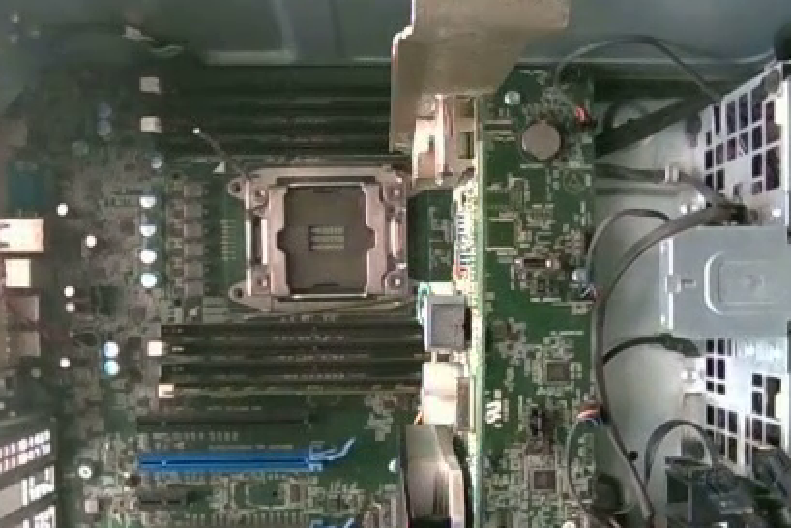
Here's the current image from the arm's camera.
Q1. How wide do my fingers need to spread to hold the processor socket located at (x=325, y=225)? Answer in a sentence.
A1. Edge to edge, the processor socket located at (x=325, y=225) spans 8.3 cm.

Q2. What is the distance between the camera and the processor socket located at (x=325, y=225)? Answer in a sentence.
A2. Seen from the camera, the processor socket located at (x=325, y=225) lies at a depth of 40.1 cm.

